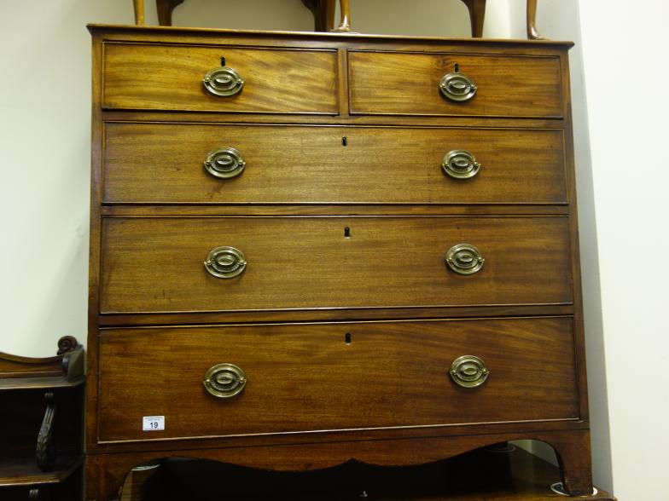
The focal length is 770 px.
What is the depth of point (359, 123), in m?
1.66
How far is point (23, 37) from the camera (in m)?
2.00
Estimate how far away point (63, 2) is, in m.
2.03
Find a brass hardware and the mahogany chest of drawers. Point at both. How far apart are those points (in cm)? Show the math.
Brass hardware: pixel (224, 381), depth ~ 157.5 cm
Mahogany chest of drawers: pixel (329, 251), depth ~ 162.6 cm
Gap across the image ~ 34.0 cm
Depth gap = 162.6 - 157.5 = 5.1 cm
Straight-line distance = sqrt(gap across the image**2 + depth gap**2) = sqrt(34.0**2 + 5.1**2) = 34.4 cm
